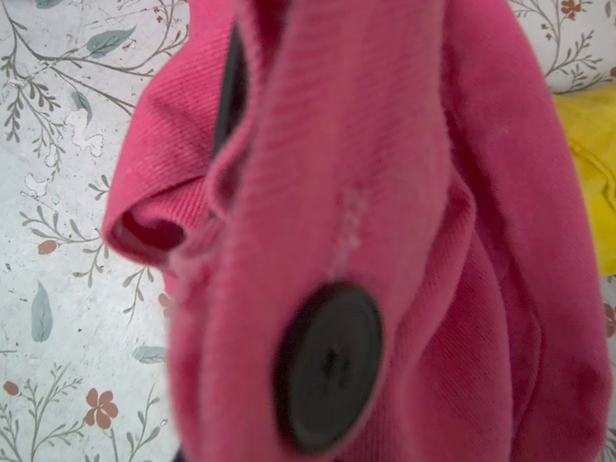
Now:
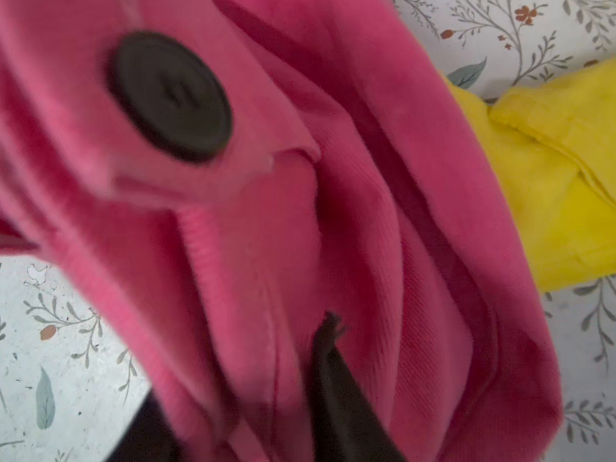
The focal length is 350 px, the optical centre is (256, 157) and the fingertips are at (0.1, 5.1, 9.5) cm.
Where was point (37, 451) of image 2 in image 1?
[31, 362]
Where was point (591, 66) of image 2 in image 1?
out of view
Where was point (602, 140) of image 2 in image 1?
out of view
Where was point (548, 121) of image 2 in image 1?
[589, 134]
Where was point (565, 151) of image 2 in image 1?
[600, 165]
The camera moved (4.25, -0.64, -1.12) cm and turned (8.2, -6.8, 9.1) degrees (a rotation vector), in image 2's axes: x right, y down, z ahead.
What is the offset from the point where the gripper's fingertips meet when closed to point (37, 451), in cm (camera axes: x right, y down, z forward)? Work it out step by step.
Same point in image 1: (31, 362)
Lens distortion: small
With the camera's turn undone = (31, 362) rotated by (-8.2, 6.8, -9.1) degrees = (105, 452)
Shift in x = 105 - 37 = 68 px
Pixels from centre = 105 - 256 = -151 px
Depth = (focal length * move right - pixels from centre * move ahead) / shift = (350 * 4.25 - (-151) * (-1.12)) / 68 = (1487.5 - 169.12) / 68 = 1318.38 / 68 = 19.4 cm
Right of the camera ≈ -12.2 cm
Down from the camera ≈ 15.3 cm
Offset = (right, down, depth) - fingertips = (-12.2, 15.3, 19.4) - (0.1, 5.1, 9.5) = (-12.3, 10.2, 9.9) cm
Between the fingers? no
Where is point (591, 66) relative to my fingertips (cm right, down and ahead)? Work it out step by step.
Same point in image 1: out of view, so can't triangulate
Estimated depth ≈ 20.4 cm
Right of the camera ≈ 19.6 cm
Down from the camera ≈ -4.9 cm
Offset = (right, down, depth) - fingertips = (19.6, -4.9, 20.4) - (0.1, 5.1, 9.5) = (19.5, -10.0, 10.9) cm
Between the fingers? no
